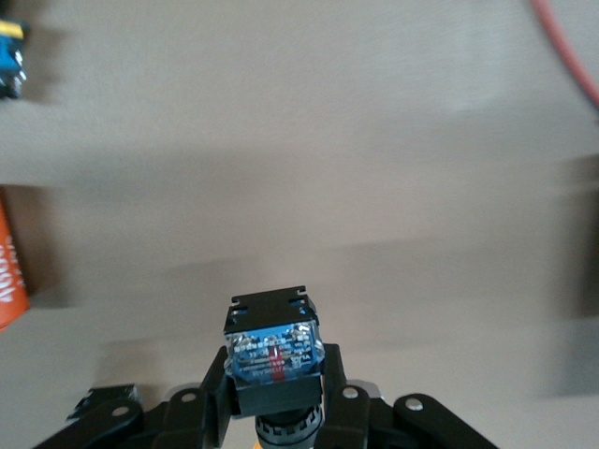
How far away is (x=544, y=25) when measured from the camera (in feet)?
0.64

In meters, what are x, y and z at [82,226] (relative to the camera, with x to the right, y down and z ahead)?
(-0.136, -0.001, 0.222)

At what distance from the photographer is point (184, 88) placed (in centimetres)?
19.8

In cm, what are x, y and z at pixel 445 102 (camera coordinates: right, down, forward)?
(8.2, -7.2, 20.6)

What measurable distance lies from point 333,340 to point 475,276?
10.6 cm

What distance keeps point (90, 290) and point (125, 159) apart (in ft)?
0.30

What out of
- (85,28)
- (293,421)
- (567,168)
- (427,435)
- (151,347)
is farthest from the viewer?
(151,347)

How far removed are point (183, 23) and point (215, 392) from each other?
0.18 m

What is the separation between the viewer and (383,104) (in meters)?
0.20

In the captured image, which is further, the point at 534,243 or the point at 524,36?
the point at 534,243

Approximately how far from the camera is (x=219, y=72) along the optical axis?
0.20 metres

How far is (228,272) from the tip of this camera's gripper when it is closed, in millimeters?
87

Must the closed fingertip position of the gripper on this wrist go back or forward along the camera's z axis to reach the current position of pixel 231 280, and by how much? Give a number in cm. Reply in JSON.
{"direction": "forward", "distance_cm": 7.3}

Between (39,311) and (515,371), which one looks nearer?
(39,311)

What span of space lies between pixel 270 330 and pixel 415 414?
54 mm

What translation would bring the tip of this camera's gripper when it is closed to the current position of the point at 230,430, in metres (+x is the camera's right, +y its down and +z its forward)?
(-0.045, 0.094, 0.114)

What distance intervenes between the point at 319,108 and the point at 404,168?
62mm

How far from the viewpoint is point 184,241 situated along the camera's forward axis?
0.23 metres

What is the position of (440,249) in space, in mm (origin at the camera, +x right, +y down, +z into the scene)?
(90, 13, 235)

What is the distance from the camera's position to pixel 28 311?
23.9 centimetres

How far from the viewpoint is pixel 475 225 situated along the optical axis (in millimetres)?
231

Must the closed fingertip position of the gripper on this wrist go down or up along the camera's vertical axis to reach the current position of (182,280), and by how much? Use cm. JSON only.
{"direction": "up", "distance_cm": 2.9}

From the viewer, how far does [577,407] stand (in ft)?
0.93

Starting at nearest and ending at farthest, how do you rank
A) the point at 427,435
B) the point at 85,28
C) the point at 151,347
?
the point at 427,435 < the point at 85,28 < the point at 151,347

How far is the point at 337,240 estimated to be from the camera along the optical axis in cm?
23.1

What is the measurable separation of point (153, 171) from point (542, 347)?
0.968 ft
